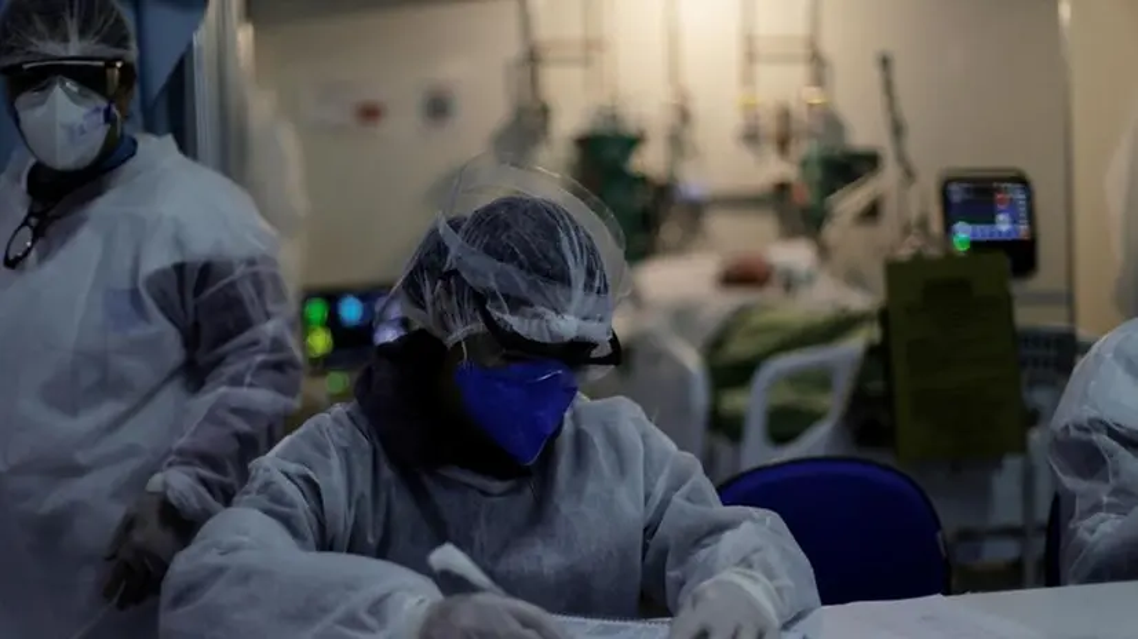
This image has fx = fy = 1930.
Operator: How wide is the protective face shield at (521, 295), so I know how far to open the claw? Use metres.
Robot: around 0.22m
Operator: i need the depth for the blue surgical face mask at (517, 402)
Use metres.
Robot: around 1.88m
